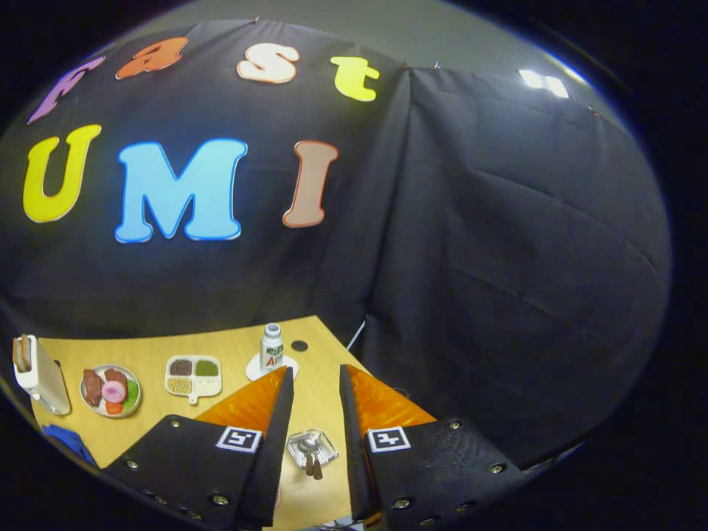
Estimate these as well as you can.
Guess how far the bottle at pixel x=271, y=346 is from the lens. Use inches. 20.2 in
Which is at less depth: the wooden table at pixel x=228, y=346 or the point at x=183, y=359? the point at x=183, y=359
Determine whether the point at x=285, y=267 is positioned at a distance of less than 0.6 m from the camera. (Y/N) N
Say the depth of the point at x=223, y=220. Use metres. 0.558 m
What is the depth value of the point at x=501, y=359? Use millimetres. 638 mm
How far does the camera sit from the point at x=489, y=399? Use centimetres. 63.6 cm
